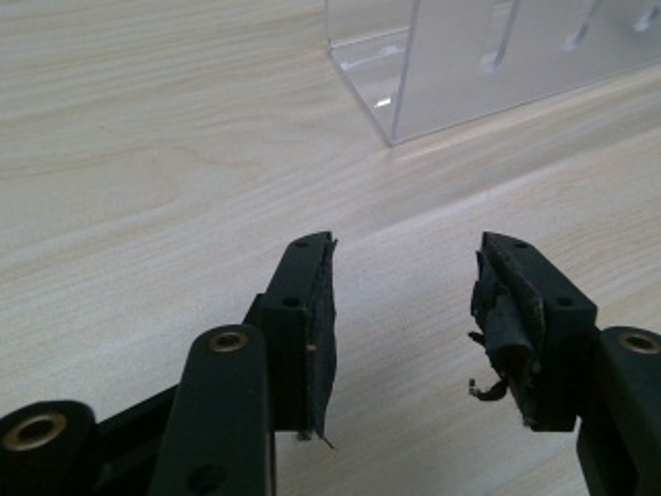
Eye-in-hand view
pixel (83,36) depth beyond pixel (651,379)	159 mm.
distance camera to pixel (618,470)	60 mm.
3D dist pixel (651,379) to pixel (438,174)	130 mm.
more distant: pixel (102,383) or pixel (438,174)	Pixel (438,174).
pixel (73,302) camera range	152 mm.
